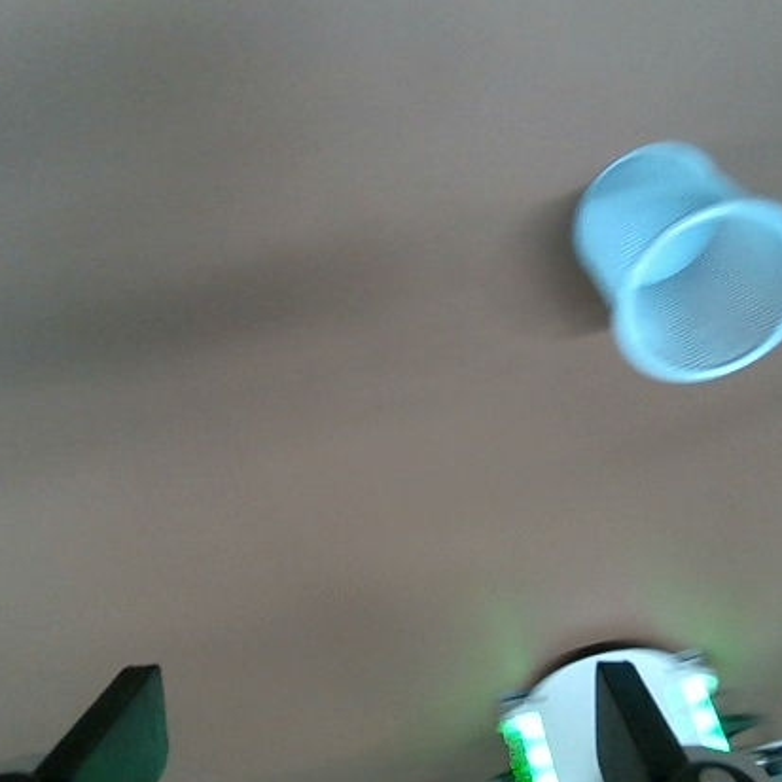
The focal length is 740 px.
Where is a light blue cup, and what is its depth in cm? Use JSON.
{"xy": [703, 267], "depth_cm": 40.8}
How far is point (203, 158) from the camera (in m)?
0.367
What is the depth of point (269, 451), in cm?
47.8
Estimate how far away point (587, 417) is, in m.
0.489
